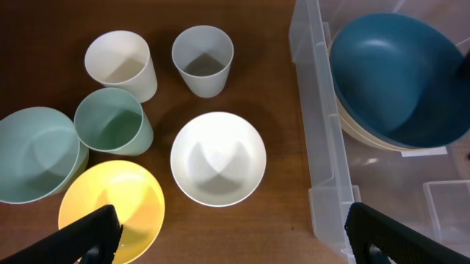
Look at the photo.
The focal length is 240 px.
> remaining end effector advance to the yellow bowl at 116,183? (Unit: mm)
188 millimetres ahead.
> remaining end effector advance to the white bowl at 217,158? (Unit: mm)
222 millimetres ahead.
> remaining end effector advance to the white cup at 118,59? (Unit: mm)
275 millimetres ahead.
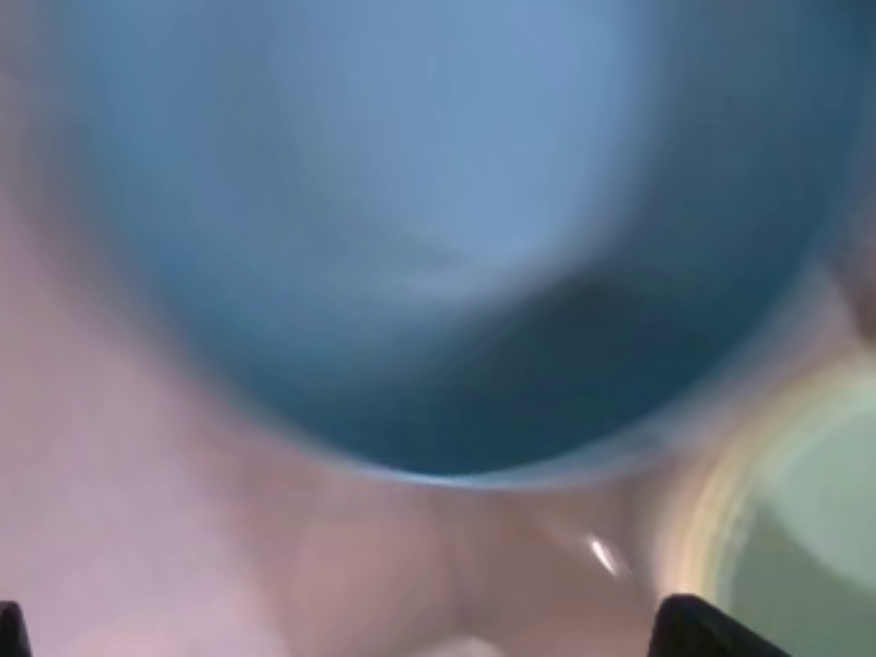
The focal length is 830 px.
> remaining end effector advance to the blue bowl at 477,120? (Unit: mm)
181 millimetres ahead.
